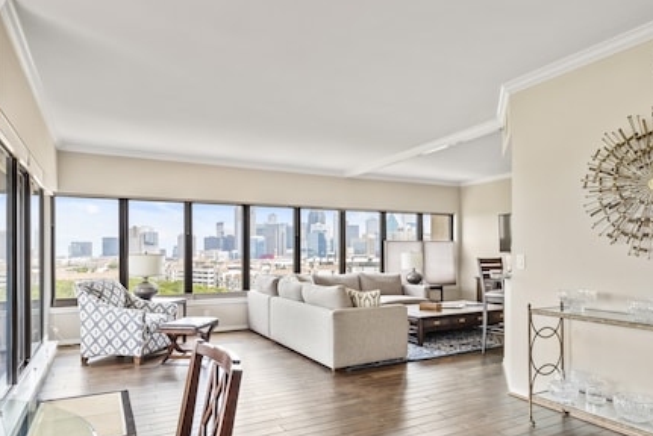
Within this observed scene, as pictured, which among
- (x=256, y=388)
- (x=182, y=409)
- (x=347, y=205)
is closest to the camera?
(x=182, y=409)

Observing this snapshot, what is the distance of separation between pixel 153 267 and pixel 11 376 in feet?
8.19

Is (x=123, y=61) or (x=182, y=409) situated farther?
(x=123, y=61)

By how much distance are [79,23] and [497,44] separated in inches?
106

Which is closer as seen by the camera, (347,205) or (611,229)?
(611,229)

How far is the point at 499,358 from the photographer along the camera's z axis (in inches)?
202

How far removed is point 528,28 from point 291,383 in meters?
3.42

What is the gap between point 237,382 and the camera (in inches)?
46.2

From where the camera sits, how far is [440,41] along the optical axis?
10.6 ft

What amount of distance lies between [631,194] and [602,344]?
1.05 m

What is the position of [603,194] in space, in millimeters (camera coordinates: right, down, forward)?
(1926, -158, 3203)

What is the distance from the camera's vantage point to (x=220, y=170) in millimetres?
7252

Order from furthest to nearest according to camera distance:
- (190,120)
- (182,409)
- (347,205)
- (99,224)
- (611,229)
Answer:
1. (347,205)
2. (99,224)
3. (190,120)
4. (611,229)
5. (182,409)

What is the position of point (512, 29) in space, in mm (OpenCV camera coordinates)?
(1190, -1192, 3049)

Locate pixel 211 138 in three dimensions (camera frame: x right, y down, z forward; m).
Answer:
(-1.40, -0.95, 5.90)

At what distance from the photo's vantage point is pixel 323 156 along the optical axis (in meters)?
6.98

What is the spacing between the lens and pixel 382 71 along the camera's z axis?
381 cm

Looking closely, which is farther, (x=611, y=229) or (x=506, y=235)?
(x=506, y=235)

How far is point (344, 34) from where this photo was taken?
3165 mm

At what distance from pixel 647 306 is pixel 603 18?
1.78 meters

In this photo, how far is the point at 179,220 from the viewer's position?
7178mm

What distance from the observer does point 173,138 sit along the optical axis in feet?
19.4

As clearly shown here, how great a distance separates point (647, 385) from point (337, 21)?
304cm
